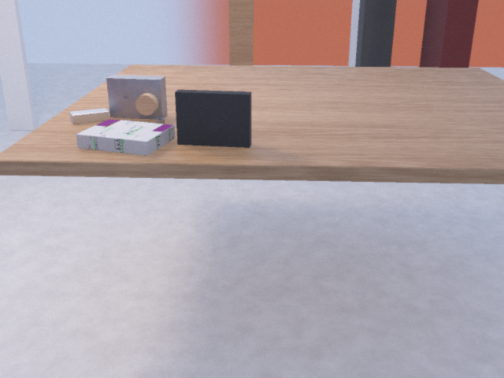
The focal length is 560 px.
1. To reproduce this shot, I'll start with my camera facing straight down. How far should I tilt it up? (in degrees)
68
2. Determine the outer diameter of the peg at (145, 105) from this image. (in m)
0.05
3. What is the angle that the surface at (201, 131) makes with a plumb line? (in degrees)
0
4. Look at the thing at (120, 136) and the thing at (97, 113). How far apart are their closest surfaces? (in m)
0.10
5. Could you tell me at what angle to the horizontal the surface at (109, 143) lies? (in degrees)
90
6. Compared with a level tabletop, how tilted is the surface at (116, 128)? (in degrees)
0
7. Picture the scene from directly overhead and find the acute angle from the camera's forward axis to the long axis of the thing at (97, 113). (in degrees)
63
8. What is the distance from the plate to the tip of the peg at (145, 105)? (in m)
0.02
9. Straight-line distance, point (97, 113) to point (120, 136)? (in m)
0.24
